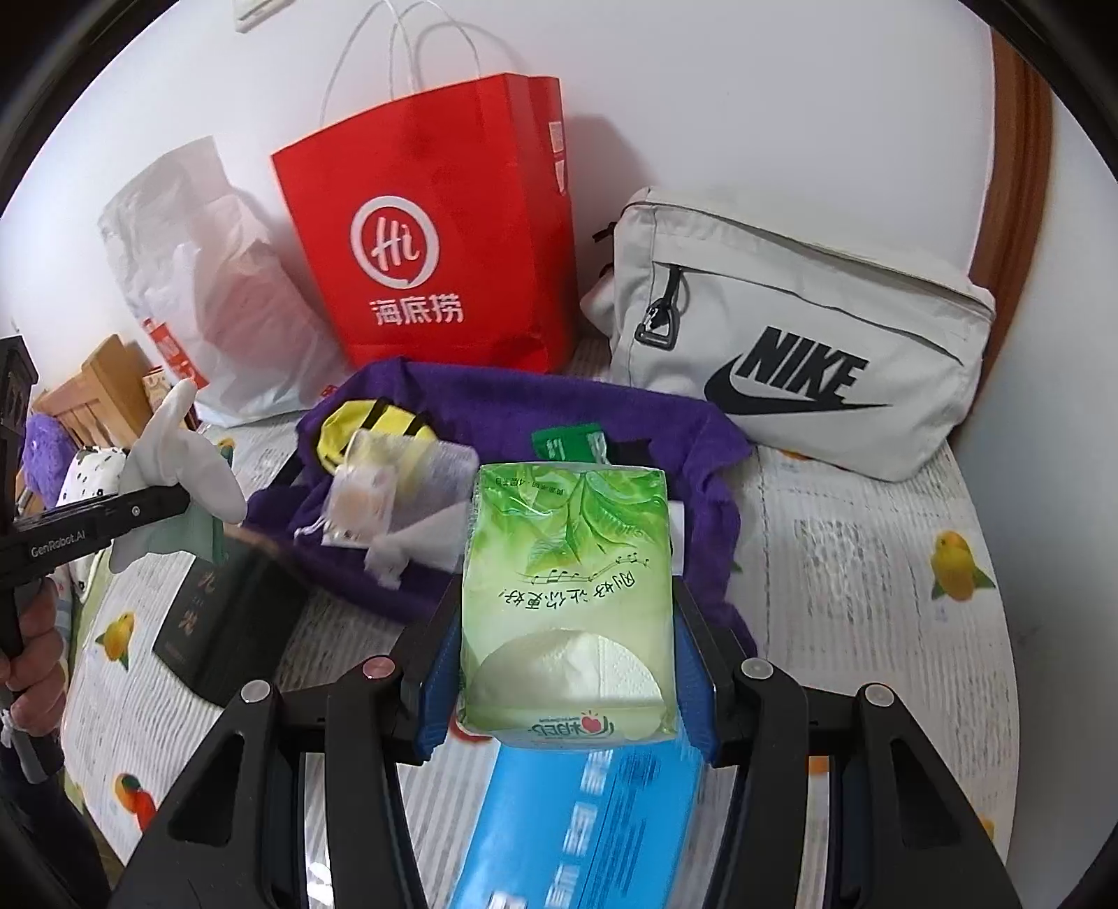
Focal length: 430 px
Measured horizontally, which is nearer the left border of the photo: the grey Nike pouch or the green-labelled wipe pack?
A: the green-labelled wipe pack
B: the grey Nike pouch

A

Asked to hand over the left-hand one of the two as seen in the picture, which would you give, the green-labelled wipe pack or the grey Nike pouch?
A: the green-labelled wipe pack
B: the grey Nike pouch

A

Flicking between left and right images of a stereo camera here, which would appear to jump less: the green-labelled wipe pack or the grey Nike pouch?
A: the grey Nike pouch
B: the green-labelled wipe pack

A

